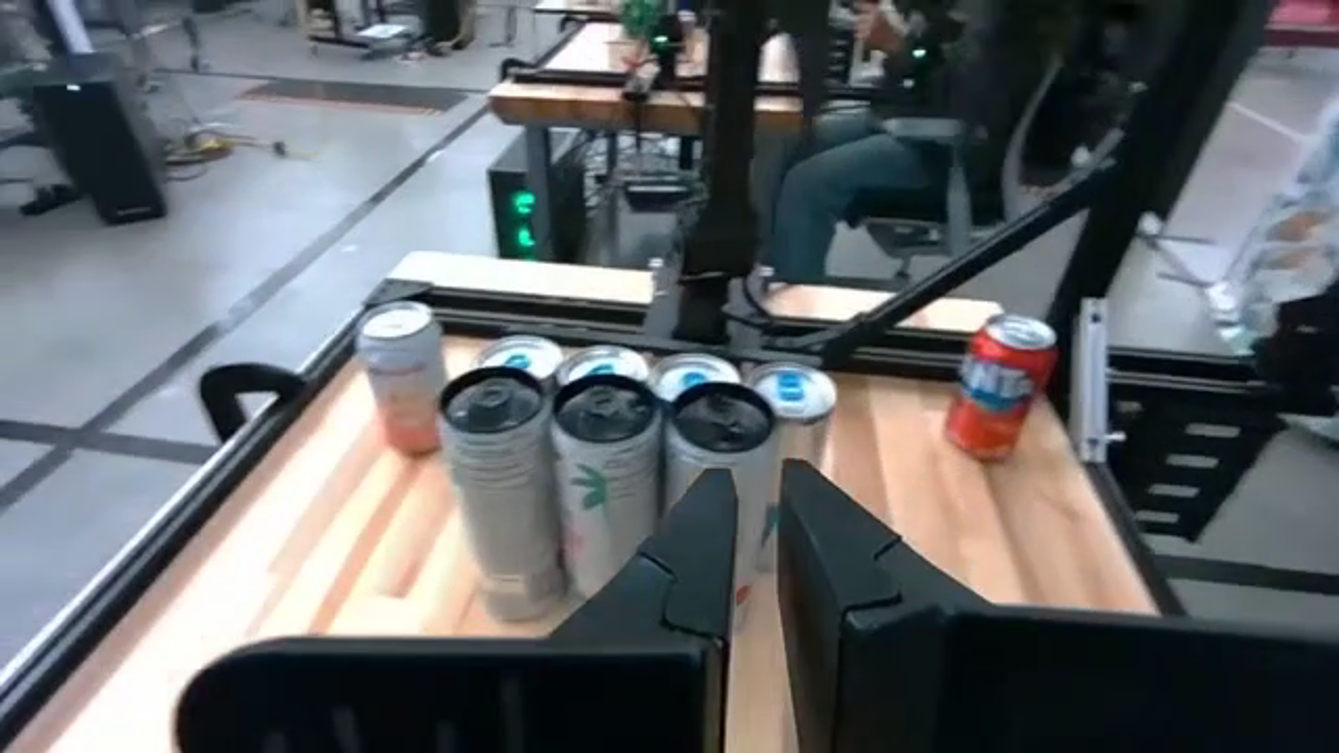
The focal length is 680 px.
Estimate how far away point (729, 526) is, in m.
0.082
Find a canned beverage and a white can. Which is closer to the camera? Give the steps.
Canned beverage: at (494, 404), depth ≈ 34.6 cm
White can: at (398, 346), depth ≈ 53.3 cm
Comparison: 34.6 < 53.3
Closer: canned beverage
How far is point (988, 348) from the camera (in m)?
0.557
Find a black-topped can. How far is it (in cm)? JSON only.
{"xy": [722, 419], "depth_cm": 34.2}
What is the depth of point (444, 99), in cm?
449.3
